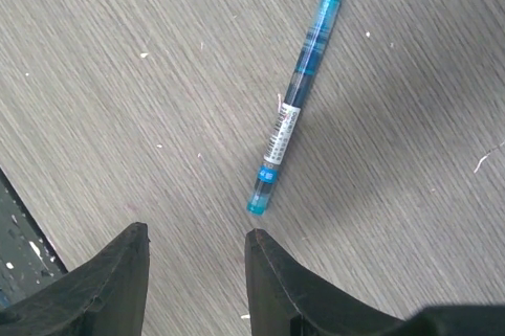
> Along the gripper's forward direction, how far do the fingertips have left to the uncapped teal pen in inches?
Approx. 3.4 inches.
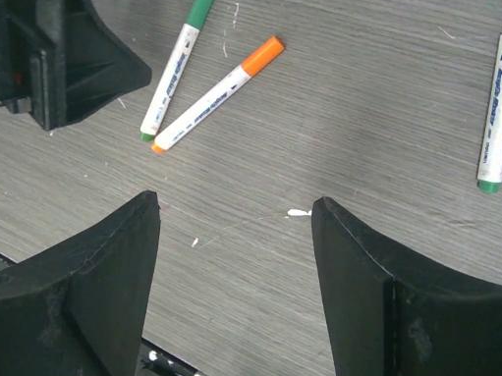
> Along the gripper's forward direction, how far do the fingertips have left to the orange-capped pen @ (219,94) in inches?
Approx. 5.7 inches.
